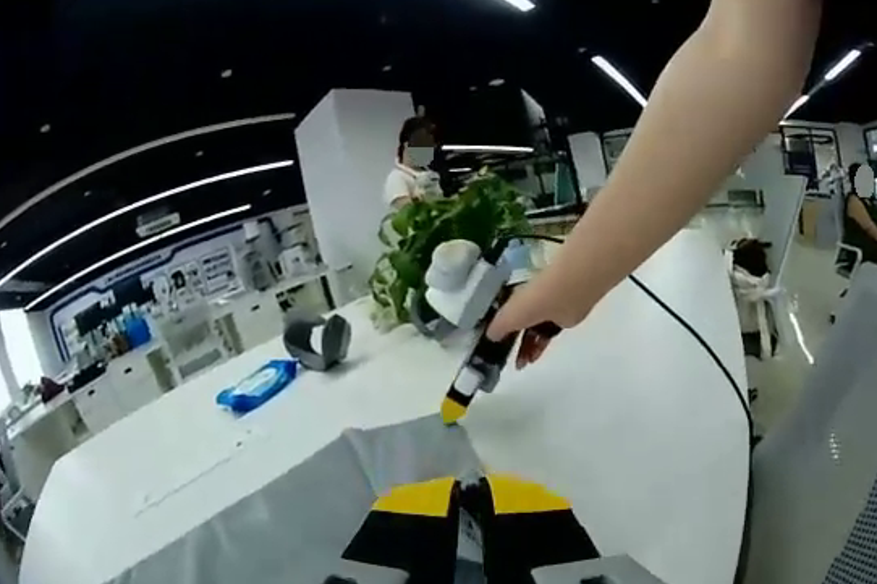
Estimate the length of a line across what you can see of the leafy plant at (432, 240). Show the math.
True size ≈ 38.8 cm
Edge pixels: (370, 287), (509, 184)
Size in pixels = √((509 - 370)² + (287 - 184)²) = 173 px
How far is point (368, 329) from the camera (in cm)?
84.3
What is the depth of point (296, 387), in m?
0.57
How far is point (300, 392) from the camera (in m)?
0.55
